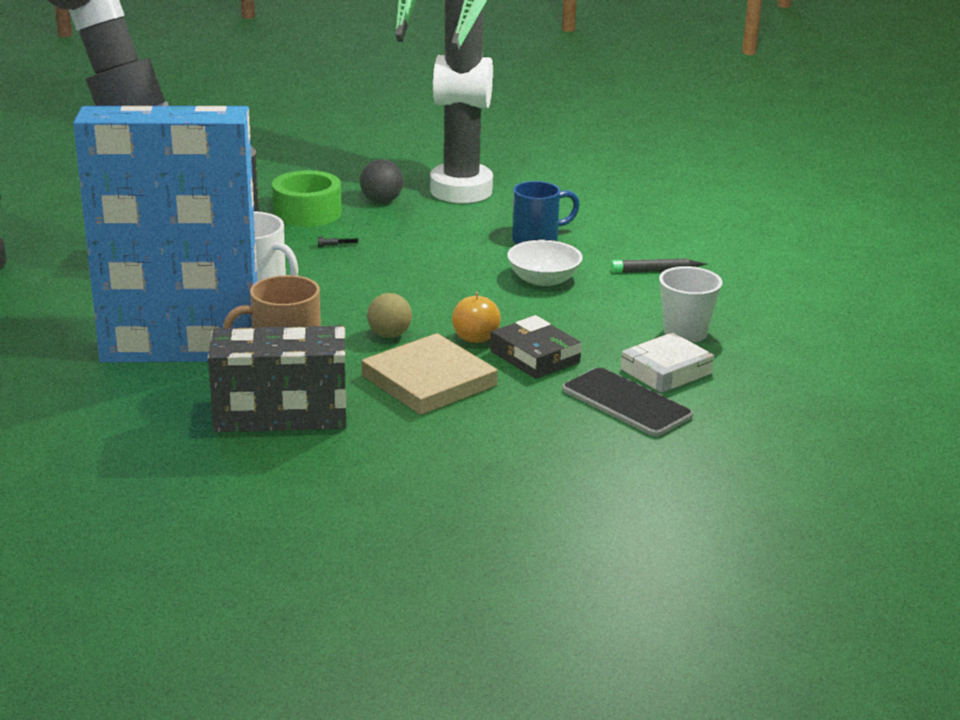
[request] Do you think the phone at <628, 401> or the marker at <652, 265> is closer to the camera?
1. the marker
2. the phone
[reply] 2
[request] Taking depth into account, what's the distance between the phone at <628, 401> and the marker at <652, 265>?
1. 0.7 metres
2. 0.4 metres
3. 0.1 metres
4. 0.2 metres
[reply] 2
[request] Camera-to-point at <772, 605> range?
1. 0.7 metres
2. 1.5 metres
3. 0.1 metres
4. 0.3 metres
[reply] 2
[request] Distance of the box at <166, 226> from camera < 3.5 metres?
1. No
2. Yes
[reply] 2
